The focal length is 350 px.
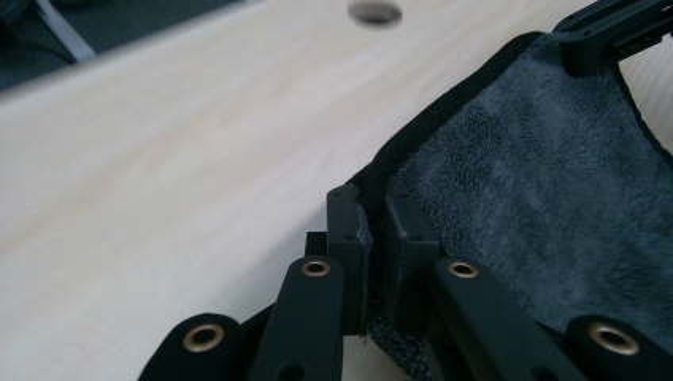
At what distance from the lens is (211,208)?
18.5 cm

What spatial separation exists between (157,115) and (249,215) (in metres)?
0.102

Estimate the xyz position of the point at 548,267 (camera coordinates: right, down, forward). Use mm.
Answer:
(101, 36, 163)

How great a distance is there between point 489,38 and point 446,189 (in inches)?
8.69

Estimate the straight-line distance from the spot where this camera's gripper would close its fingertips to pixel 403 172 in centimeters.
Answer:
2.4

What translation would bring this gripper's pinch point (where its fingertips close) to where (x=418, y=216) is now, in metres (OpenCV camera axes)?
(0.011, -0.001, -0.027)

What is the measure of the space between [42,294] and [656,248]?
295mm

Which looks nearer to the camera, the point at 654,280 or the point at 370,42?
the point at 654,280

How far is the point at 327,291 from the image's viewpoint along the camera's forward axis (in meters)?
0.063

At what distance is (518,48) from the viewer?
0.182m

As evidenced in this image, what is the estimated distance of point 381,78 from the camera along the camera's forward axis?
0.839 ft

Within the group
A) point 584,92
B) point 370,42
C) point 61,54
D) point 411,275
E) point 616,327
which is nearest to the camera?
point 616,327

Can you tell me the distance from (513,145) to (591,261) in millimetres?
69

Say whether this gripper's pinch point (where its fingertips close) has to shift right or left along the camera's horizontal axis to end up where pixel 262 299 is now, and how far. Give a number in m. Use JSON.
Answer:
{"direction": "left", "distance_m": 0.044}

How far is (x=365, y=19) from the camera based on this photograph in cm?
30.3

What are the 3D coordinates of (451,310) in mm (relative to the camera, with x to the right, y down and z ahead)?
(20, 21, 61)

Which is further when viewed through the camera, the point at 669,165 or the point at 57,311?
the point at 669,165

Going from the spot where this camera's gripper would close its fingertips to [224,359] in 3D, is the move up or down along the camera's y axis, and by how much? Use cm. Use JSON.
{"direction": "down", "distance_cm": 1.8}

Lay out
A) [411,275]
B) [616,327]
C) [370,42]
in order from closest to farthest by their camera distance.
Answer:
[616,327]
[411,275]
[370,42]

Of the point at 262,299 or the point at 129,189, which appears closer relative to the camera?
the point at 262,299

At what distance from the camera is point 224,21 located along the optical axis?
0.950 ft

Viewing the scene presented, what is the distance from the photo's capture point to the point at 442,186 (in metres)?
0.136

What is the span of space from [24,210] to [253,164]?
0.119 meters

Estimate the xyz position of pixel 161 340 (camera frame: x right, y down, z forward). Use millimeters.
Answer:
(-75, 64, 146)

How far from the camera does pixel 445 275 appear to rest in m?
0.067

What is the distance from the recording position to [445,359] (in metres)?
0.066
